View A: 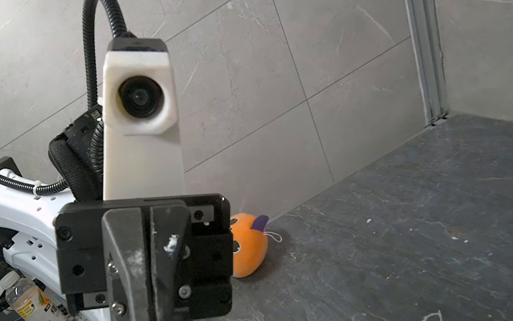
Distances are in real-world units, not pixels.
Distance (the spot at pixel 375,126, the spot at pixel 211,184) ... 44 centimetres.
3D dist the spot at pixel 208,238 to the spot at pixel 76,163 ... 12 centimetres.
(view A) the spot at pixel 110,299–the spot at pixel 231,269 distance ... 7 centimetres.
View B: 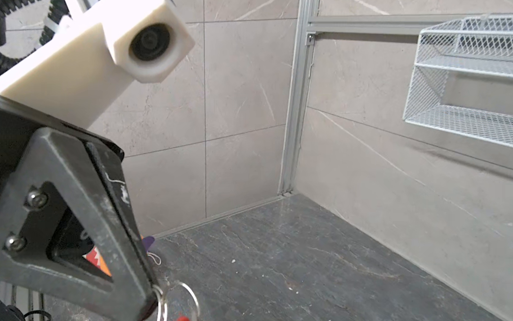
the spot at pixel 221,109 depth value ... 79 centimetres.
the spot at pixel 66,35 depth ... 12 centimetres.
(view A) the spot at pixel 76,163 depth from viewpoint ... 21 centimetres.
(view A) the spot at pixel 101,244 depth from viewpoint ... 15 centimetres.
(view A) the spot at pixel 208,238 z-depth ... 18 centimetres.
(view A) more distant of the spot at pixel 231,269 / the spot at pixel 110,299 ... The spot at pixel 231,269.
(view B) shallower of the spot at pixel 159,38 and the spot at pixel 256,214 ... The spot at pixel 159,38.
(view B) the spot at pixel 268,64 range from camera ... 84 centimetres.
